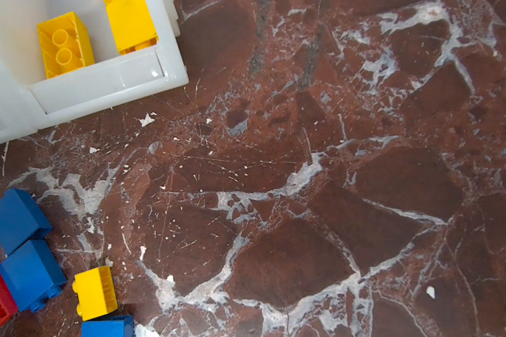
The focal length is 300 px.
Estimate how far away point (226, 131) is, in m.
0.235
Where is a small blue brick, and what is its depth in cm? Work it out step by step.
Position in the image: (17, 221)
Edges: (2, 198), (28, 239)
Apparent size = √((28 − 2)² + (239 − 198)²) = 49 px
Physical size ≈ 3.8 cm
Depth = focal length × physical size ÷ apparent size = 300 × 3.8 ÷ 49 = 23.3 cm
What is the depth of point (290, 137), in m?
0.229
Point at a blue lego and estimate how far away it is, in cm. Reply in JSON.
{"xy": [107, 335], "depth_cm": 20.7}
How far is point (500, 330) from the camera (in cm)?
19.6
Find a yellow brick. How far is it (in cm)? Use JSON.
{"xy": [92, 286], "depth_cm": 21.3}
